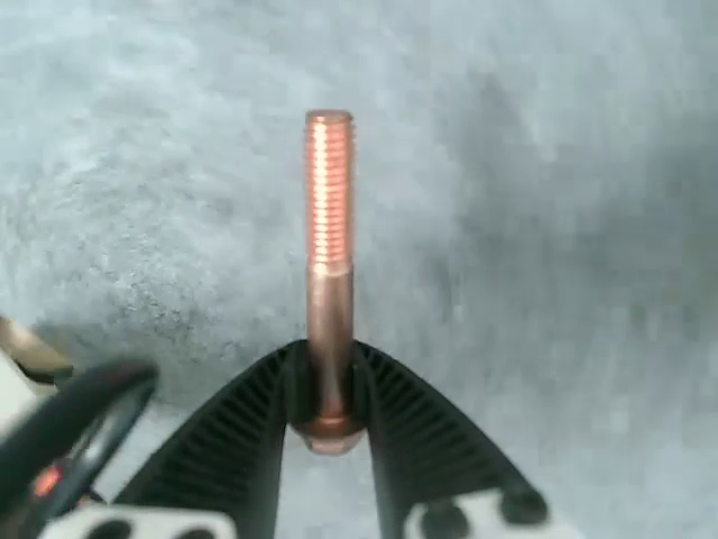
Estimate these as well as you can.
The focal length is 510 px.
**What is the depth separation between the desk at [561, 168] and point [220, 291], the farther of the two? Tell me briefly.**
by 0.034 m

**Is it the case that point [116, 60] is closer to the camera than point [47, 328]? Write 1 for yes and 0 for no.**
1

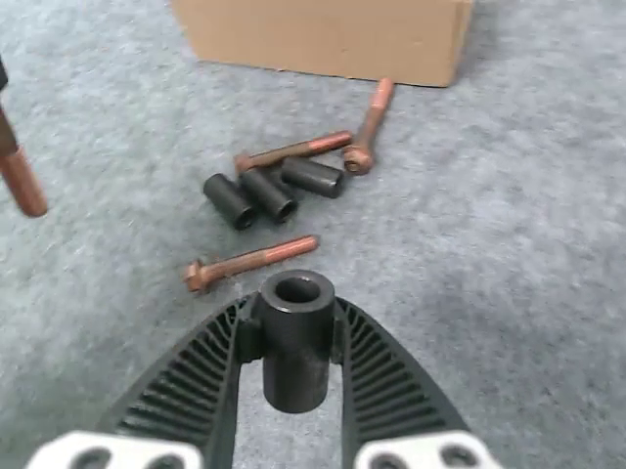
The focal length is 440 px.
**What is the depth separation between the black sleeve at [295, 353] and point [399, 278], the farther of the two? Tell me briefly.**
by 0.124 m

**Is it the case that point [160, 188] is closer to the camera than point [213, 442]? Write 1 for yes and 0 for no.**
0

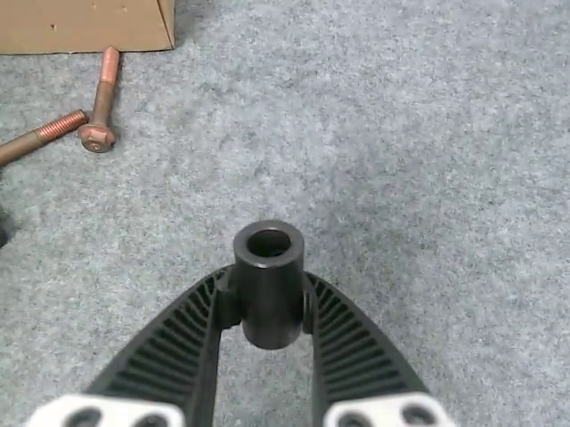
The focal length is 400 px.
**Is it the case that point [372, 303] is closer to the camera than the black sleeve at [269, 276]? Write 1 for yes and 0 for no.**
0

